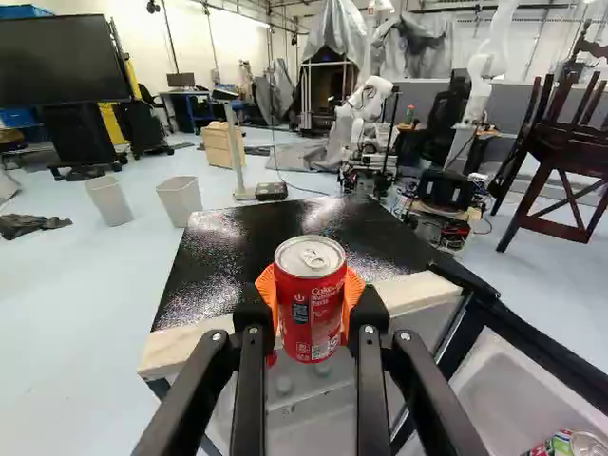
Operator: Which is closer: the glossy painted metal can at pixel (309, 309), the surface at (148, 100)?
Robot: the glossy painted metal can at pixel (309, 309)
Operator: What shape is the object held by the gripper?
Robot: A cylinder
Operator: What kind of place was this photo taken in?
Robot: It looks like a robotics lab or workshop, with robot arms and other equipment around the room.
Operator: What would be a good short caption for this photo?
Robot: Gripper holding a red soda can
